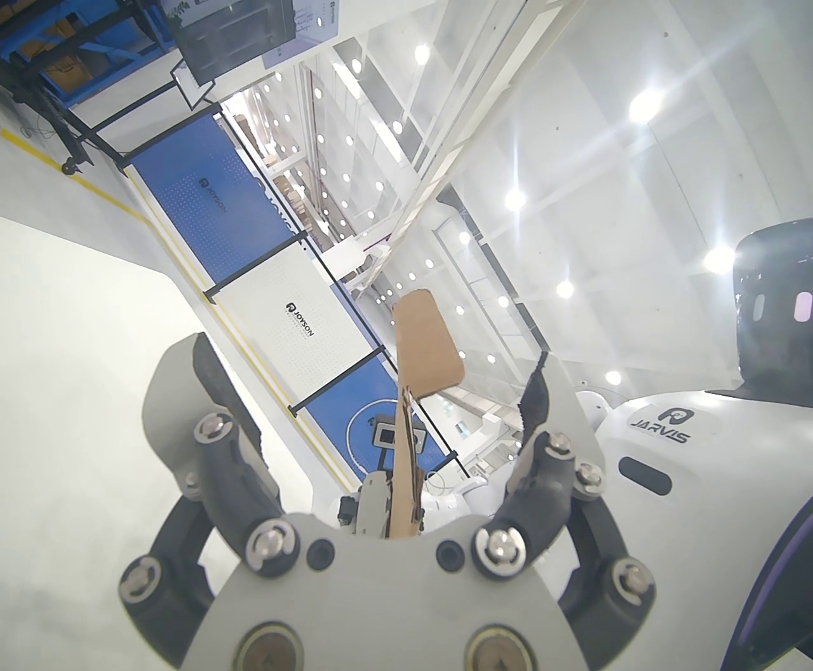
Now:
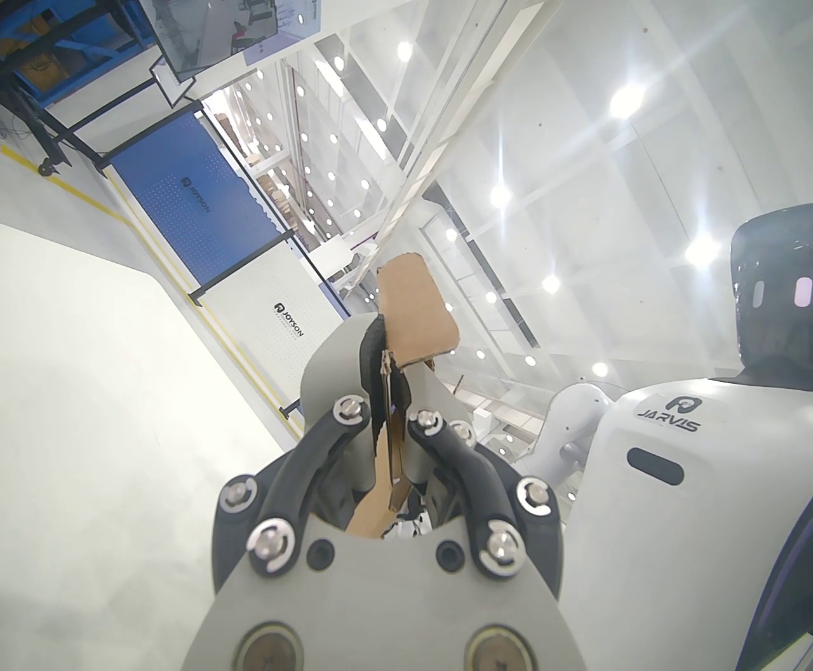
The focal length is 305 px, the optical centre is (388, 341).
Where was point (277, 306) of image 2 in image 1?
[288, 306]
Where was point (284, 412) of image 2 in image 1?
[293, 410]
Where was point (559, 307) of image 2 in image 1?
[572, 313]
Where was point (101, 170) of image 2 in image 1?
[123, 170]
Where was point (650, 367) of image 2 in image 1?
[665, 377]
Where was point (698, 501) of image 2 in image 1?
[685, 512]
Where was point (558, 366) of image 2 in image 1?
[571, 373]
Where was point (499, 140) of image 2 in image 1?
[515, 144]
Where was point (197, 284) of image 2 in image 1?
[212, 283]
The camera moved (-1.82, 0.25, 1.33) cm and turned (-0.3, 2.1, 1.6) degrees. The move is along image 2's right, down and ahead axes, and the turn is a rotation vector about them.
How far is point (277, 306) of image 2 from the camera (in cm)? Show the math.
Same point in image 1: (288, 306)
Lens distortion: small
Corrected for the turn = (288, 306) rotated by (0.3, -2.1, -1.6) degrees = (274, 307)
Disparity in x = 274 − 277 = -3 px, too small to triangulate
Depth by eye ≈ 302.3 cm
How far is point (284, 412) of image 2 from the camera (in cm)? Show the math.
Same point in image 1: (293, 410)
Lens distortion: small
Corrected for the turn = (293, 410) rotated by (0.3, -2.1, -1.6) degrees = (283, 412)
Disparity in x = 283 − 284 = -1 px, too small to triangulate
Depth by eye ≈ 298.3 cm
